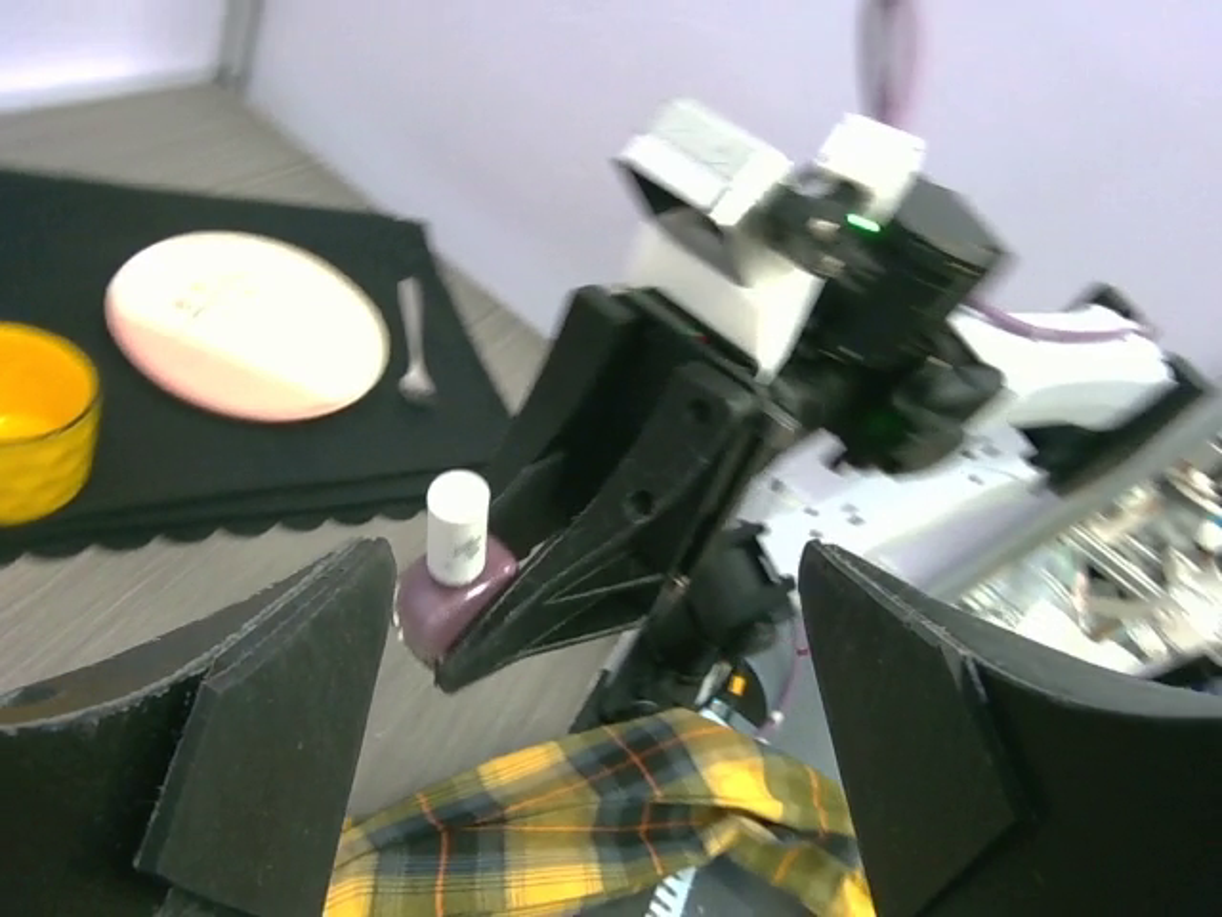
**Question:** If you set aside whichever of the yellow cup and the white cap at (461, 495) is farther from the camera, is the white cap at (461, 495) what remains?
**Answer:** Yes

**Question:** A guess about which side of the yellow cup the white cap at (461, 495) is on turned out correct. Which side was guessed, right or left?
**Answer:** Right

**Question:** Packing a shelf left to right in the order shown in the photo, does the white cap at (461, 495) go in after or before the yellow cup?
**Answer:** After

**Question:** If the two objects were actually the same size, which would look bigger in the image, the yellow cup or the white cap at (461, 495)?
**Answer:** The white cap

